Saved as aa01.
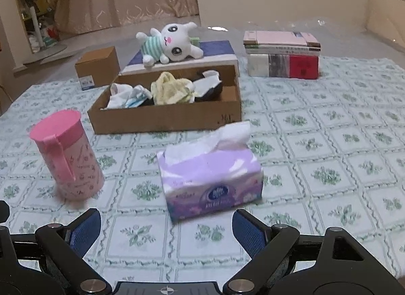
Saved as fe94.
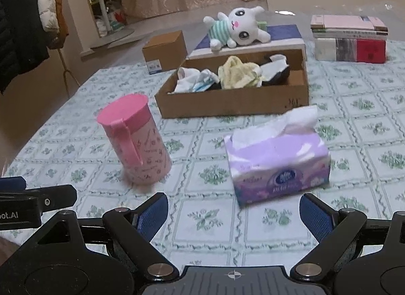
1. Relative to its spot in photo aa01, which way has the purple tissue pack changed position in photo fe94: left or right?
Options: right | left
right
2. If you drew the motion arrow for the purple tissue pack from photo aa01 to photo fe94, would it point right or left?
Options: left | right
right
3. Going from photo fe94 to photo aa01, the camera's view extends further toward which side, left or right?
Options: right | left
right
